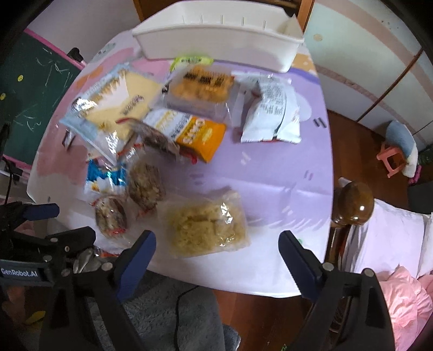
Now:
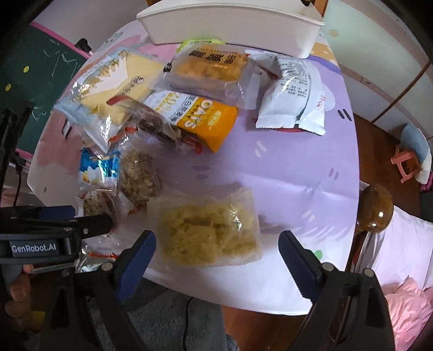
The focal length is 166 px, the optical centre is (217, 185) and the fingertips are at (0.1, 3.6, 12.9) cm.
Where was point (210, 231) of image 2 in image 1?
[209, 225]
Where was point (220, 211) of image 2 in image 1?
[216, 209]
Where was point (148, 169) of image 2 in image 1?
[155, 178]
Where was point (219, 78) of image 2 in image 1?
[210, 100]
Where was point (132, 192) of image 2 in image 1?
[142, 198]
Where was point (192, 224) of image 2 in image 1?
[194, 221]
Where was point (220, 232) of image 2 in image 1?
[217, 225]
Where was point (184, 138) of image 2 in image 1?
[182, 151]
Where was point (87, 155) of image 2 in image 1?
[95, 166]
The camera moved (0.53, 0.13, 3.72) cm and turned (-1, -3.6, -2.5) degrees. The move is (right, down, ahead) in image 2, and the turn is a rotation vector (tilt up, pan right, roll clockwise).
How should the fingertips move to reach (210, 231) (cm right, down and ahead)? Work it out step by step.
Match in image 1: (209, 225)
Lens distortion: small
Without the rotation = (209, 225) rotated by (1, 3.6, 2.5) degrees = (218, 222)
Disparity in y = 222 - 231 = -9 px, too small to triangulate
Estimated depth ~ 12.3 cm
Right of the camera = (x - centre x) * depth / focal length = (210 - 217) * 12.3 / 166 = -0.5 cm
Down from the camera = (y - centre y) * depth / focal length = (231 - 185) * 12.3 / 166 = 3.4 cm
From the fingertips = (right, down, depth) - fingertips = (-0.5, 3.4, 12.3) - (0.1, 3.6, 12.9) = (-0.6, -0.2, -0.6) cm
Between the fingers? yes
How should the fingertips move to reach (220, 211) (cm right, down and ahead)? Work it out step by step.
Match in image 1: (216, 209)
Lens distortion: small
Without the rotation = (216, 209) rotated by (1, 3.6, 2.5) degrees = (225, 206)
Disparity in x = 225 - 220 = 5 px, too small to triangulate
Estimated depth ~ 12.6 cm
Right of the camera = (x - centre x) * depth / focal length = (220 - 217) * 12.6 / 166 = 0.2 cm
Down from the camera = (y - centre y) * depth / focal length = (211 - 185) * 12.6 / 166 = 2.0 cm
From the fingertips = (right, down, depth) - fingertips = (0.2, 2.0, 12.6) - (0.1, 3.6, 12.9) = (0.1, -1.6, -0.3) cm
Between the fingers? maybe
